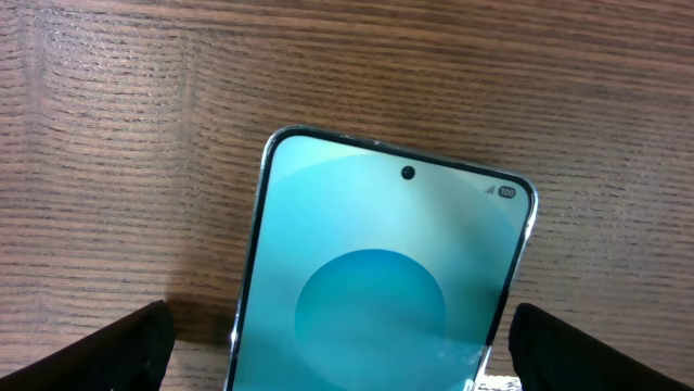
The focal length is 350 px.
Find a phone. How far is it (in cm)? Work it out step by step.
Location: (392, 228)
Edges: (247, 254), (505, 300)
Apparent span = √((505 − 247)² + (300 − 254)²) = 262 px
Actual span ≈ 7.1 cm
Depth = focal length × actual span / apparent span = 350 × 7.1 / 262 = 9.5 cm
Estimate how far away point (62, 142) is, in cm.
8.8
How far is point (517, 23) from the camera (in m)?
0.09
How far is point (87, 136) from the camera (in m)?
0.09
